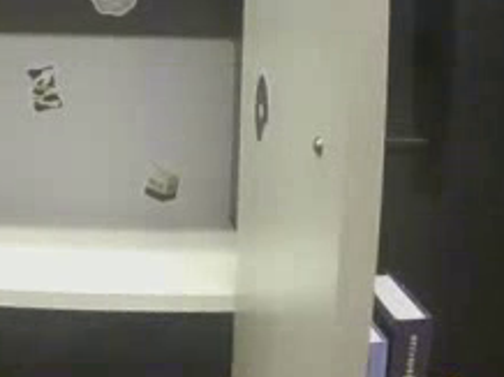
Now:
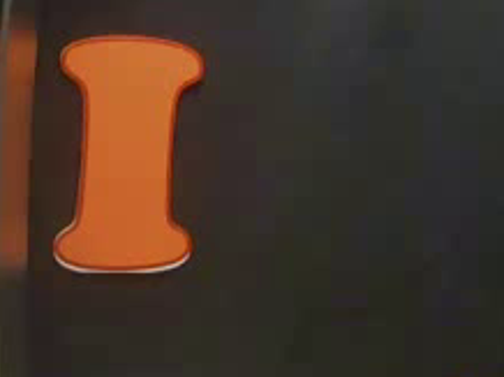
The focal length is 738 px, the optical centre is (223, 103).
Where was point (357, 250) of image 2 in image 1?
out of view
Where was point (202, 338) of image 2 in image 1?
hidden
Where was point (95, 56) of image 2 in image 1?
out of view
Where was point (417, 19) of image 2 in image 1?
out of view
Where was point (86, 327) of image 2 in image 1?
hidden
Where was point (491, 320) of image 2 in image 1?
out of view
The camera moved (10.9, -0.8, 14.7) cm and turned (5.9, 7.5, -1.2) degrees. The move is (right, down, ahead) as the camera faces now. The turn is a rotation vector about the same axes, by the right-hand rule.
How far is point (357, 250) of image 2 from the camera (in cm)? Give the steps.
Same point in image 1: out of view, so can't triangulate
Estimated depth: about 95.6 cm
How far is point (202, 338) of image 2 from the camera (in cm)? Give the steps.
Same point in image 1: hidden, so can't triangulate
Estimated depth: about 89.9 cm
